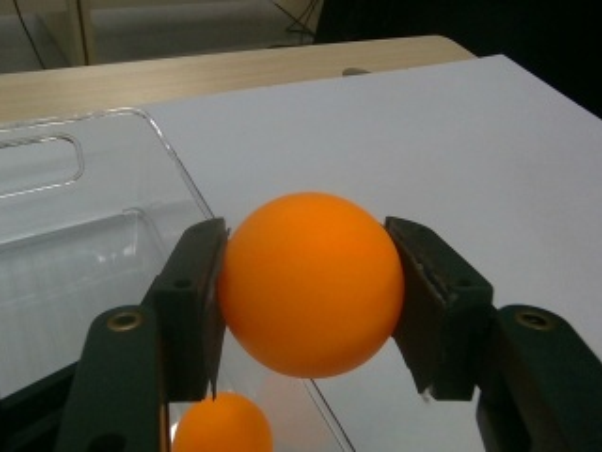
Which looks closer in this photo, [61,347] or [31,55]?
[61,347]

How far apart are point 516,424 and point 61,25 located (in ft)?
5.600

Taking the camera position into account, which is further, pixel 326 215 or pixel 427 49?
pixel 427 49

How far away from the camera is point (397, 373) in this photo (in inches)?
9.33

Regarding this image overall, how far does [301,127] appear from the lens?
370mm

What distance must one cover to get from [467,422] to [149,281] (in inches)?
7.62

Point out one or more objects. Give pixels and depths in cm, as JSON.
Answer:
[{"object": "orange ball", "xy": [309, 283], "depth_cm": 7.3}]

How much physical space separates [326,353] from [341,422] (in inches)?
6.01

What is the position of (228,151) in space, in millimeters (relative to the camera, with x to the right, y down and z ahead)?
(-58, -59, 322)

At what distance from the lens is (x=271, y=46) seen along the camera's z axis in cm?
182.7

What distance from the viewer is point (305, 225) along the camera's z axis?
72 mm

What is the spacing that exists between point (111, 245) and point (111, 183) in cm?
3.8

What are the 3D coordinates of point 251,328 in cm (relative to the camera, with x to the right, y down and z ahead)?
(-1.0, 2.0, 8.0)

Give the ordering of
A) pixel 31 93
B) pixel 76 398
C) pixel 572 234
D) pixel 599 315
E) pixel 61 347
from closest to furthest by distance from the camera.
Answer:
pixel 76 398 → pixel 61 347 → pixel 599 315 → pixel 31 93 → pixel 572 234

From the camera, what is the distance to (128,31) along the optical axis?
1.646 m

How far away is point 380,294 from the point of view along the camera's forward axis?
3.07 inches

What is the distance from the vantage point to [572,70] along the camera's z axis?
0.940 metres

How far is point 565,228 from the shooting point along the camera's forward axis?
37.0 cm
